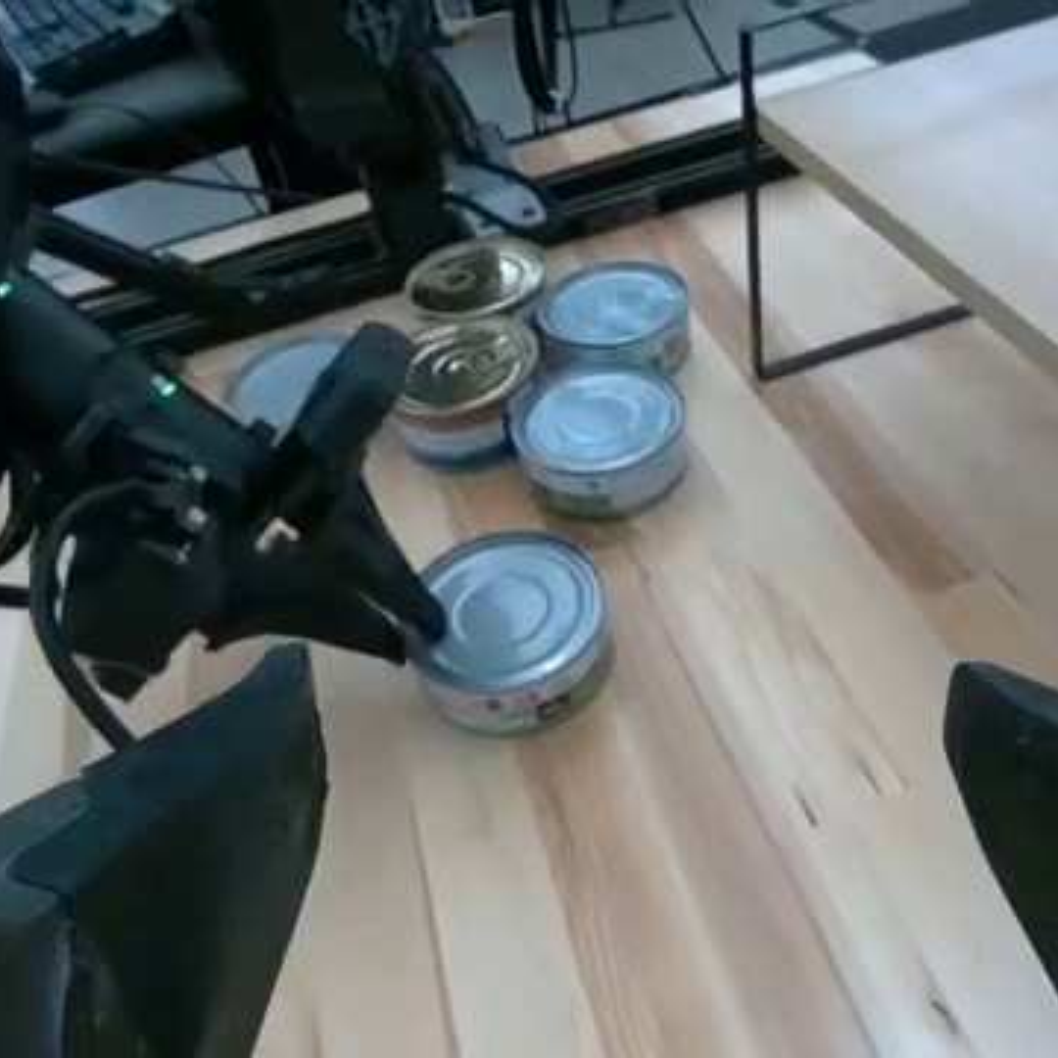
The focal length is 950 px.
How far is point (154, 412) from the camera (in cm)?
30.9
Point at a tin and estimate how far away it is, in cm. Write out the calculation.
Position in the image: (518, 662)
Edge pixels: (448, 633), (606, 633)
Span in the image = 606 - 448 = 158 px
True span: about 6.6 cm
Depth = focal length * true span / span in the image = 950 * 6.6 / 158 = 39.7 cm
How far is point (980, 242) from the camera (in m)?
0.316
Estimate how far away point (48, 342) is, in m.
0.290
